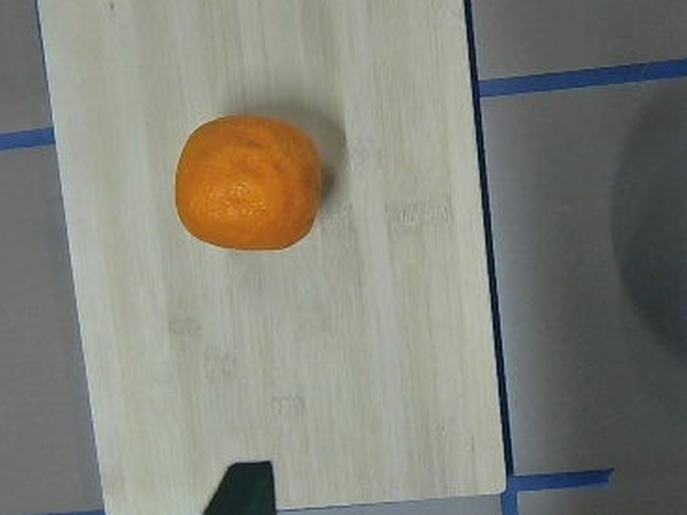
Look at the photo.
which way to nudge the arm for the orange, left or right
left
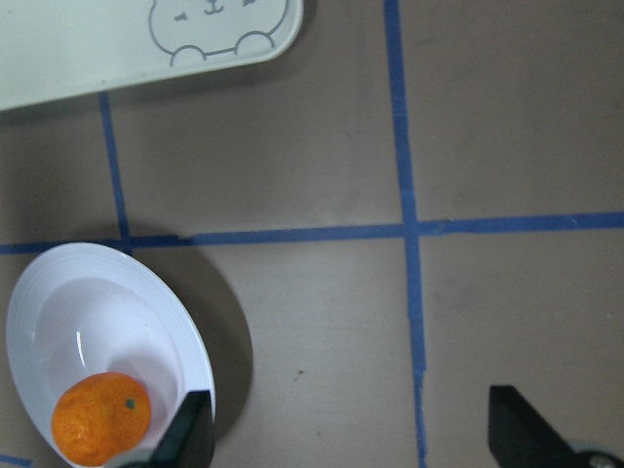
which way to nudge the arm for the white round plate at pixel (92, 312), left or right
left
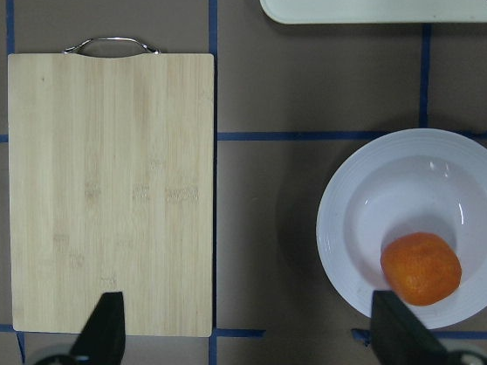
which way to nudge the arm for the white round plate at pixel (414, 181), left or right
right
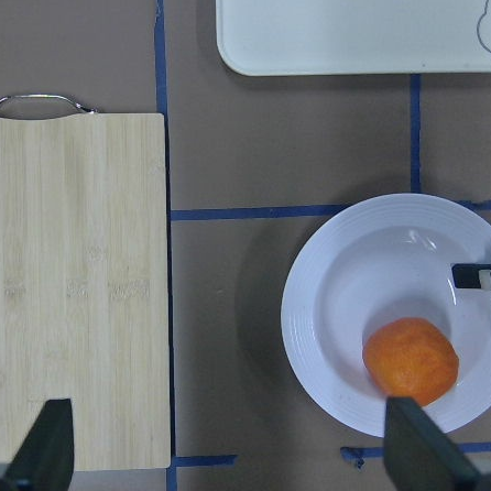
which way to nudge the arm for the white round plate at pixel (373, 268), left or right
right
